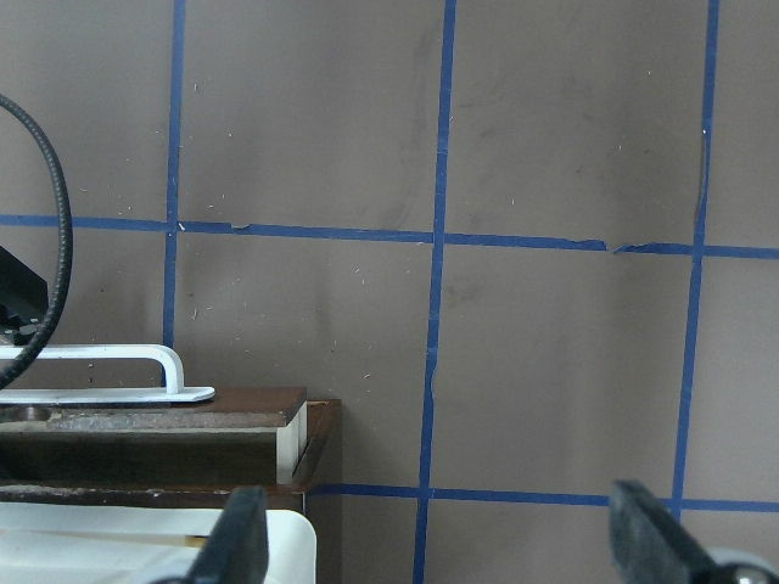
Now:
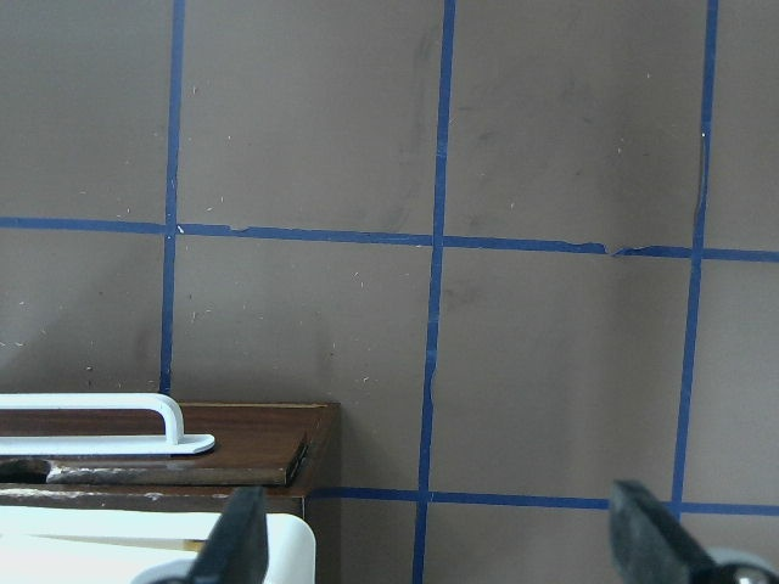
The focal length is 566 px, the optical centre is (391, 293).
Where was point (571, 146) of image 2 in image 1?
[572, 143]
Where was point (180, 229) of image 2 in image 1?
[181, 226]
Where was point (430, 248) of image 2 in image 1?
[431, 246]
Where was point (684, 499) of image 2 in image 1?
[685, 496]
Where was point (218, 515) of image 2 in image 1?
[219, 512]
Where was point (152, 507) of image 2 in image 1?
[154, 504]
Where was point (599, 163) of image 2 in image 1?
[600, 160]
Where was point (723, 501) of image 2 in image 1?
[724, 498]
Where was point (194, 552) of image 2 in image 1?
[194, 550]
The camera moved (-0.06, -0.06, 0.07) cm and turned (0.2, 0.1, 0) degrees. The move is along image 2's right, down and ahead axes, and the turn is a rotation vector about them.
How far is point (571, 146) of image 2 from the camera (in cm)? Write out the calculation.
Same point in image 1: (572, 143)
Lens distortion: small
With the camera's turn undone = (572, 143) rotated by (-0.2, -0.1, 0) degrees = (571, 145)
Shift in y = 145 - 146 = -1 px, too small to triangulate
Estimated depth ≈ 51.2 cm
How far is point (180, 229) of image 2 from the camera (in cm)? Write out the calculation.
Same point in image 1: (181, 226)
Lens distortion: small
With the camera's turn undone = (181, 226) rotated by (-0.2, -0.1, 0) degrees = (180, 228)
Shift in y = 228 - 229 = -1 px, too small to triangulate
Estimated depth ≈ 51.6 cm
